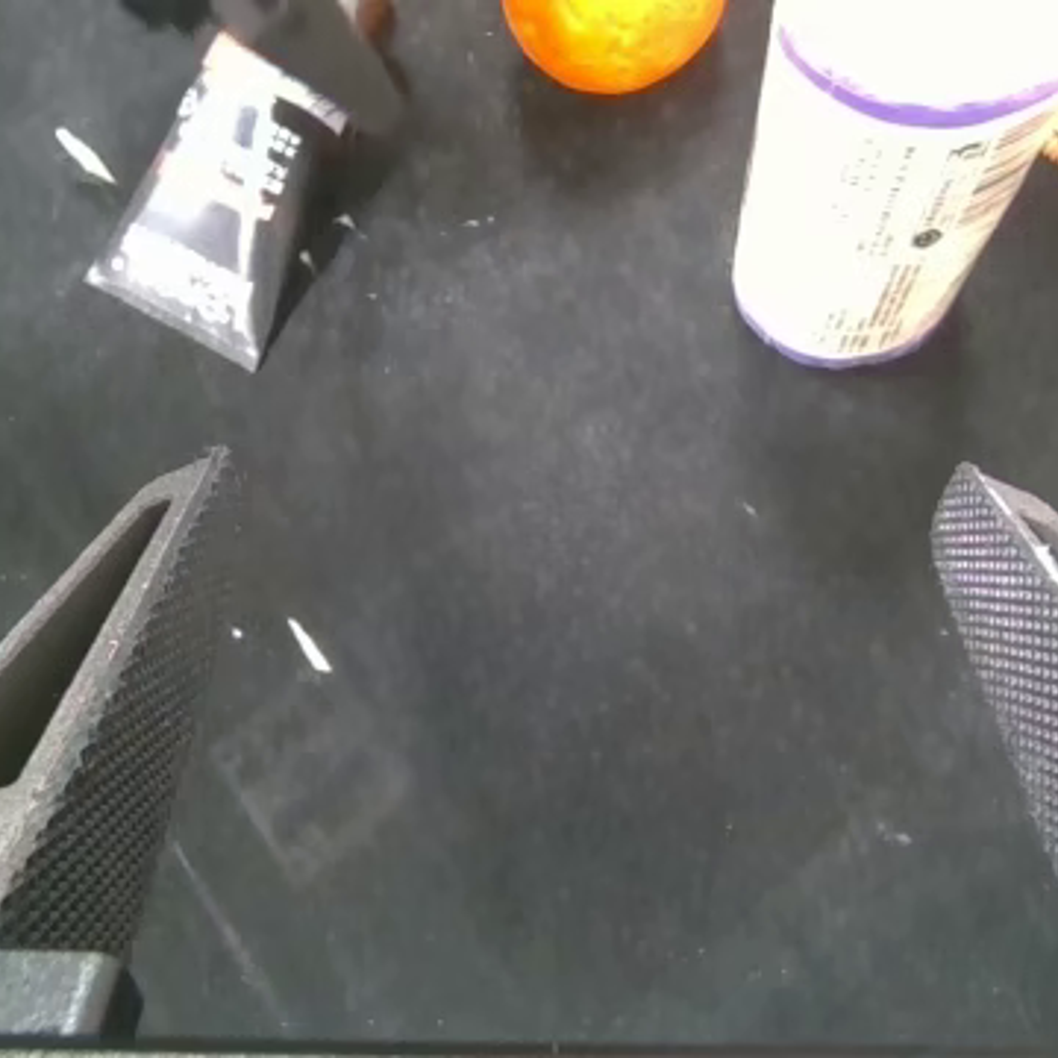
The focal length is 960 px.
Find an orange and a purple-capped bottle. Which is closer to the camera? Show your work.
Orange: at (630, 57), depth ≈ 29.2 cm
Purple-capped bottle: at (918, 86), depth ≈ 17.8 cm
Depths: 17.8 < 29.2
Closer: purple-capped bottle
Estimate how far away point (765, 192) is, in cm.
23.5
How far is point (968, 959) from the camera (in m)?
0.234
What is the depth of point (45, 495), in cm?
31.4
